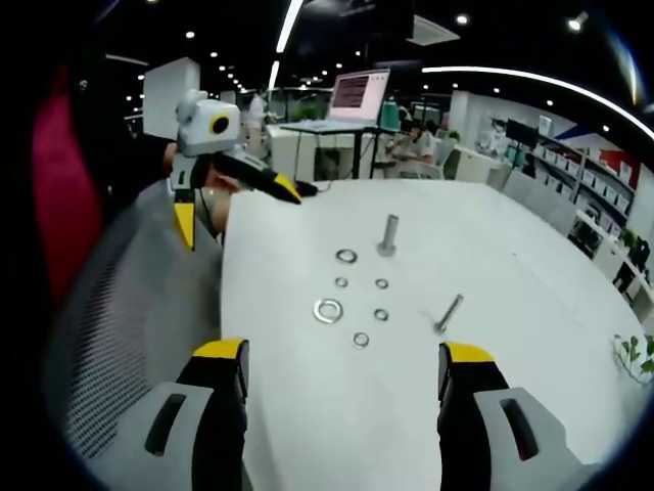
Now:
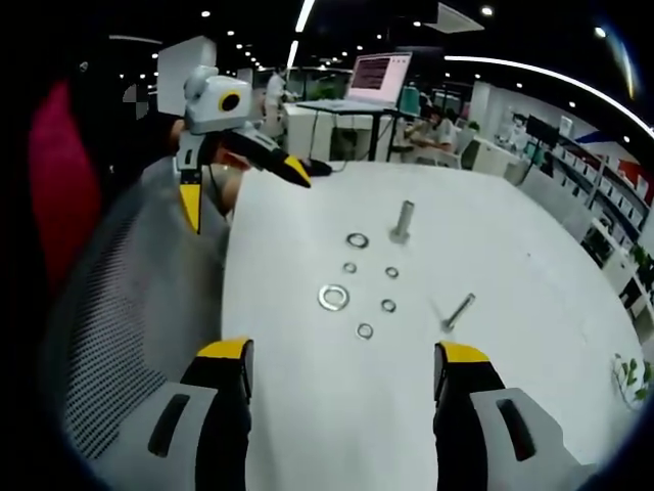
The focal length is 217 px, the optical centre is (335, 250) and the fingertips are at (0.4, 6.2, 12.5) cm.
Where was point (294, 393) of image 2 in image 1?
[294, 400]
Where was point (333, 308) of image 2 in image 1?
[328, 321]
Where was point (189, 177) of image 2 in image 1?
[183, 196]
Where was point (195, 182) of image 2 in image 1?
[189, 201]
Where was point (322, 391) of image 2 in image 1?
[322, 398]
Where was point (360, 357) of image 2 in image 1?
[356, 366]
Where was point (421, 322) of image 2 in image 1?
[415, 329]
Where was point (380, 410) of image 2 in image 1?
[381, 415]
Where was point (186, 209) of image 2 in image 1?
[181, 227]
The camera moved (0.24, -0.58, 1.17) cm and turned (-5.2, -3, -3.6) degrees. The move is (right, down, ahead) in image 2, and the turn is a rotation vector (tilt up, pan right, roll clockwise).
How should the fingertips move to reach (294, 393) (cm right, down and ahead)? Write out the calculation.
Match in image 1: (294, 400)
Lens distortion: too large to triangulate
Depth ~ 16.1 cm
Right of the camera ~ -3.6 cm
Down from the camera ~ 12.7 cm
From the fingertips = (right, down, depth) - fingertips = (-3.6, 12.7, 16.1) - (0.4, 6.2, 12.5) = (-4.0, 6.5, 3.6) cm
Is that point where the fingertips would close? no
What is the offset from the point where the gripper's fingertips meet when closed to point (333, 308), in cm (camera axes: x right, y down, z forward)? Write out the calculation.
Match in image 1: (328, 321)
Lens distortion: small
Corrected for the turn = (328, 321) rotated by (5.2, 3, 3.6) degrees = (336, 300)
Parallax in y = 300 - 308 = -8 px, too small to triangulate
Depth ~ 23.5 cm
Right of the camera ~ -0.2 cm
Down from the camera ~ 6.5 cm
From the fingertips = (right, down, depth) - fingertips = (-0.2, 6.5, 23.5) - (0.4, 6.2, 12.5) = (-0.6, 0.3, 11.0) cm
Is that point where the fingertips would close? no
